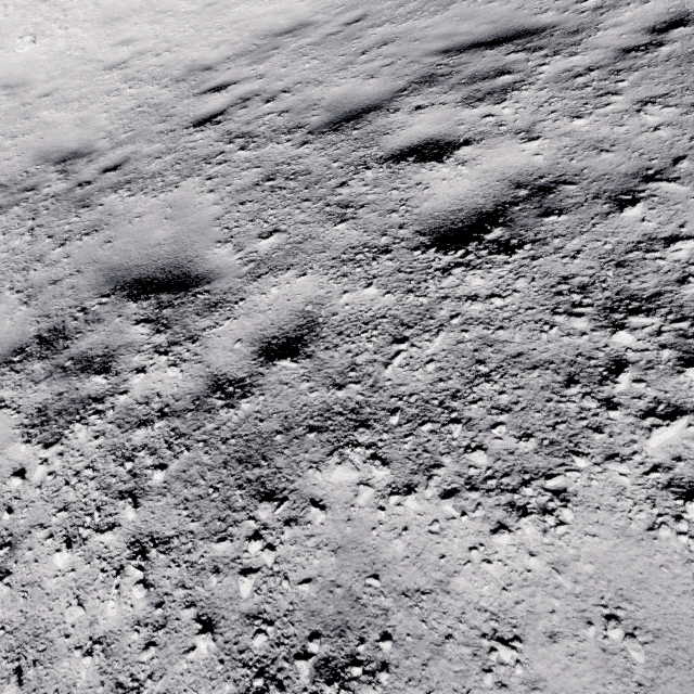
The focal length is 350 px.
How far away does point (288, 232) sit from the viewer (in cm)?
268

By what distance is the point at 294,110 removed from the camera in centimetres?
397

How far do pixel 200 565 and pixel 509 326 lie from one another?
1.81 meters

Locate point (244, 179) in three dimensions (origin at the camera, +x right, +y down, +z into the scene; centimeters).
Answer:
(-99, -162, 336)

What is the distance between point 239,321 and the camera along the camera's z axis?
227cm

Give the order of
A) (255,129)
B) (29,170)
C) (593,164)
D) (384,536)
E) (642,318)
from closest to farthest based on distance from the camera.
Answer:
(384,536) < (642,318) < (593,164) < (255,129) < (29,170)

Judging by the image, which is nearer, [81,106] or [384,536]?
[384,536]

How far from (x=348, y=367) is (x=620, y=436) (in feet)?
3.94

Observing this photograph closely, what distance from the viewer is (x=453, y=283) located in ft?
6.61

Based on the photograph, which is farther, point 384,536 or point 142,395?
point 142,395

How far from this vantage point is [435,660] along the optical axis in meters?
1.12

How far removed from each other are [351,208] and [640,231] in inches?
70.3

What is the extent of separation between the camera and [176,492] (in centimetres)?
171

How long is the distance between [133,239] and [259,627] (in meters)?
3.24

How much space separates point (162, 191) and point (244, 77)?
2770 mm

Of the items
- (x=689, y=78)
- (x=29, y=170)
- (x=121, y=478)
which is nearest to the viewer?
(x=121, y=478)

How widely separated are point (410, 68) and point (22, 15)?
34.6 ft

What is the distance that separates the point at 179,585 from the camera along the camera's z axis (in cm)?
147

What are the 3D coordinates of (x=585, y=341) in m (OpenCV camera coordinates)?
(1.10, -0.03, 1.60)

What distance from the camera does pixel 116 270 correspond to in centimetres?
297

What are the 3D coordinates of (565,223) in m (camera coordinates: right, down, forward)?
(1.28, -0.72, 2.03)

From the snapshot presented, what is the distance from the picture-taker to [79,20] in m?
7.79

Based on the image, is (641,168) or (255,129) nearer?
(641,168)
